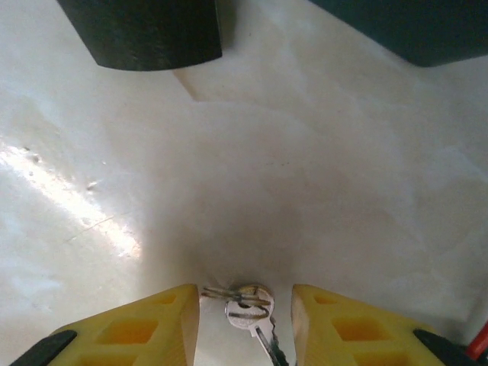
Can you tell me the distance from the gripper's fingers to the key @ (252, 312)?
0.9 cm

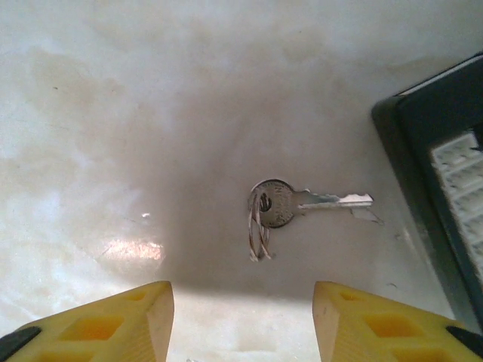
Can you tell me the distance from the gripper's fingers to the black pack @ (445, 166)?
6.8 cm

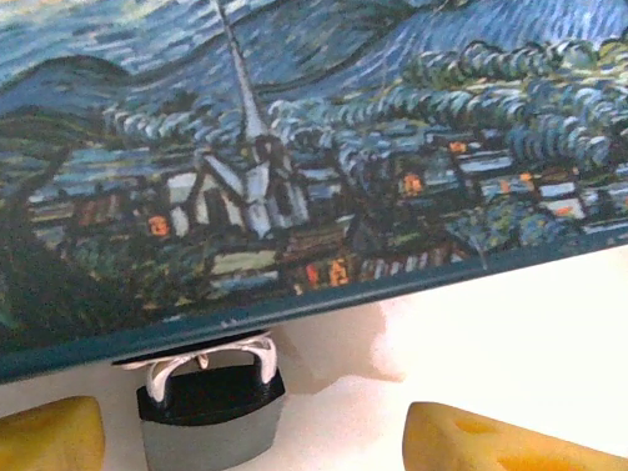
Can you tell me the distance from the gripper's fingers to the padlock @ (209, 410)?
1.2 cm

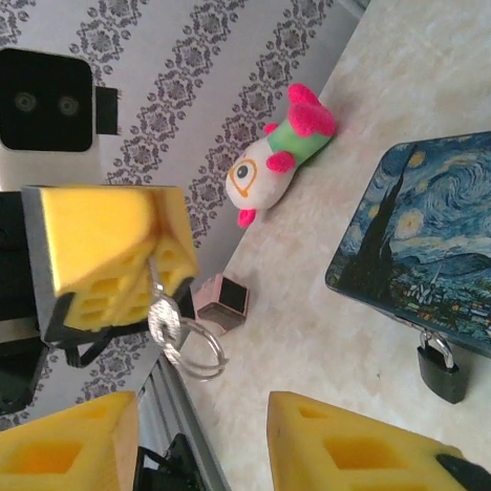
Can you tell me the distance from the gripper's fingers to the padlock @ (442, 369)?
23.5 cm

